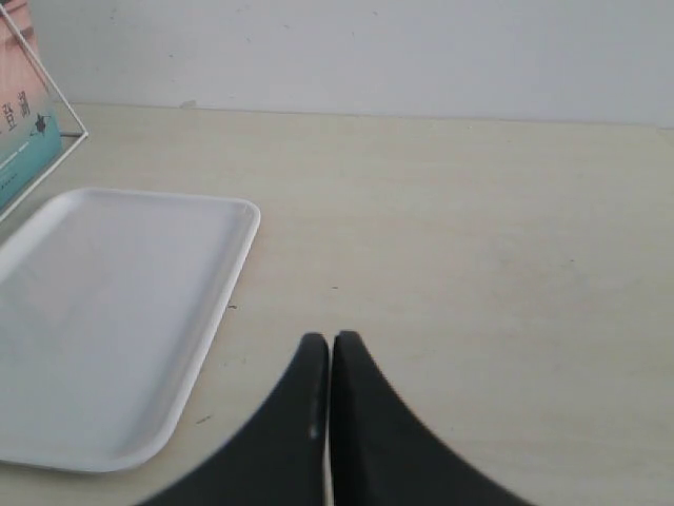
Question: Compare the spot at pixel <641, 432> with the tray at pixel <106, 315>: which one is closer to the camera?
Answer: The spot at pixel <641, 432>.

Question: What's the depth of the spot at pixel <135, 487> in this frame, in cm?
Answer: 27.4 cm.

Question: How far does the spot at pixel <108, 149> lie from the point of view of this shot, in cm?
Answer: 57.9 cm.

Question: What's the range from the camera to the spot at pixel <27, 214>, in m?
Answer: 0.474 m.

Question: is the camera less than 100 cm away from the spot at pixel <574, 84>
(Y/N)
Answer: Y.

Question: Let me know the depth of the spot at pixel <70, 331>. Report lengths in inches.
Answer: 14.1 in.

